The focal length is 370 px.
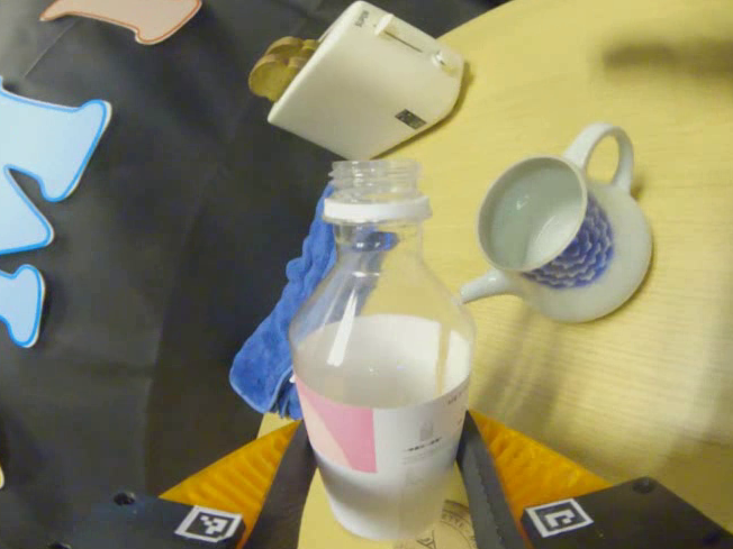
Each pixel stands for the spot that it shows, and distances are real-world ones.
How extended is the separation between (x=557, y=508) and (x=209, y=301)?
445 millimetres

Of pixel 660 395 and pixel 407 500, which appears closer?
pixel 407 500

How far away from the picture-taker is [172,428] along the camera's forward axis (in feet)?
1.357

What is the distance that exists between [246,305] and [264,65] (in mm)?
350

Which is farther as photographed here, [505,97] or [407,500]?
[505,97]

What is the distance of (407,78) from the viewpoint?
33.3 cm

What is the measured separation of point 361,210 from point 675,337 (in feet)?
0.599

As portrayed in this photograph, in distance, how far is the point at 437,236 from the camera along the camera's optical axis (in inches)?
13.28

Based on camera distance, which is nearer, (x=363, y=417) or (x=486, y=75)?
(x=363, y=417)

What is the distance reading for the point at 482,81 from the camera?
1.175 ft

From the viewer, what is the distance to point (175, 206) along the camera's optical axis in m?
0.398

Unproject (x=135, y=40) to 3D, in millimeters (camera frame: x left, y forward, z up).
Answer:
(332, 320, 372)

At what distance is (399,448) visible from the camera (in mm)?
98

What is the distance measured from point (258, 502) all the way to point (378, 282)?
8.1cm

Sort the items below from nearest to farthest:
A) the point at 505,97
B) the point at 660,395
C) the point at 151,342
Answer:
the point at 660,395, the point at 505,97, the point at 151,342

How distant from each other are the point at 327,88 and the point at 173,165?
0.222 metres

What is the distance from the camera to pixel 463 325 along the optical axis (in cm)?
10.2

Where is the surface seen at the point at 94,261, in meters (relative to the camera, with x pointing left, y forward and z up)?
(0.340, 0.355, 0.017)

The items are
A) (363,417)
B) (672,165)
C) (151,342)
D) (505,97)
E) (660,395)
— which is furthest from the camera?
(151,342)

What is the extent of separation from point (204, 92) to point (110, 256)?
27.1cm

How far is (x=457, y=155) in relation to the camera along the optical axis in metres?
0.359

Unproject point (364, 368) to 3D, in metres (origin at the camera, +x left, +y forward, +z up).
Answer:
(0.001, 0.093, -0.029)

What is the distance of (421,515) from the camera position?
118 mm
